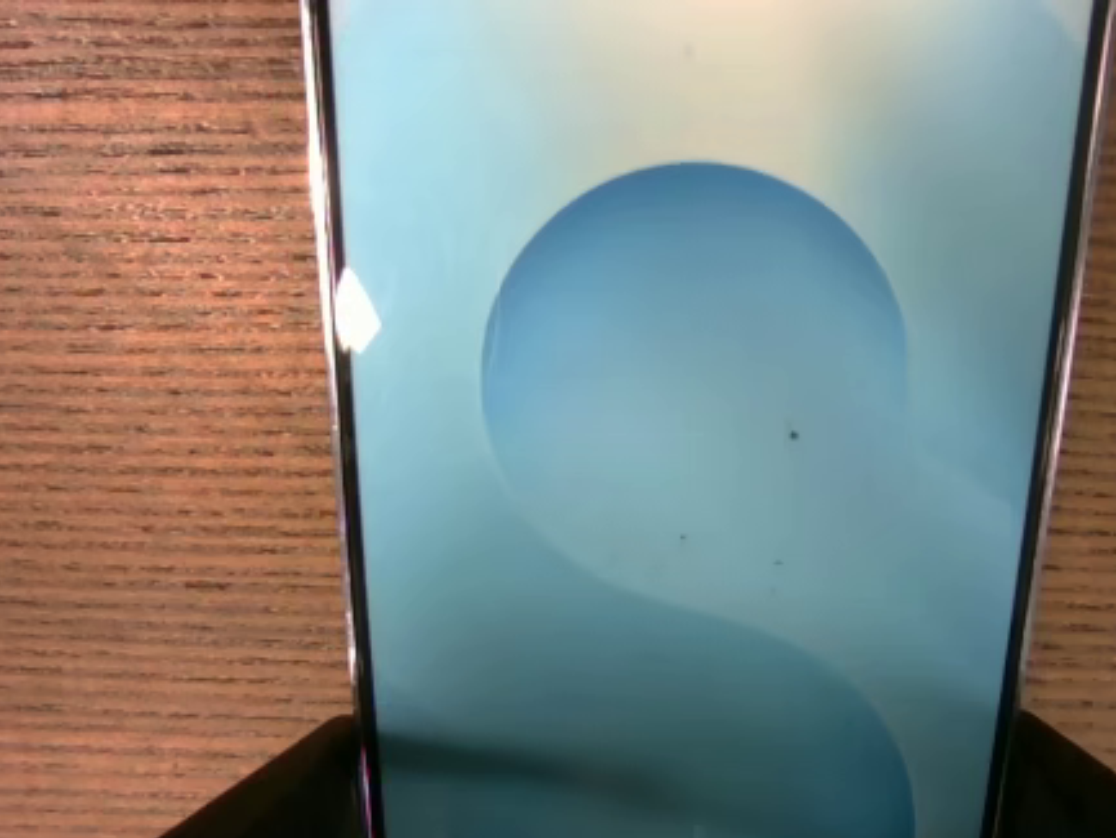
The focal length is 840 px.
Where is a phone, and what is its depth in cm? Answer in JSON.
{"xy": [699, 215], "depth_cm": 7.6}
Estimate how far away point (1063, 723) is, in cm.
9.9
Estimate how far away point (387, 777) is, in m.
0.09
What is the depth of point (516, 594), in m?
0.08
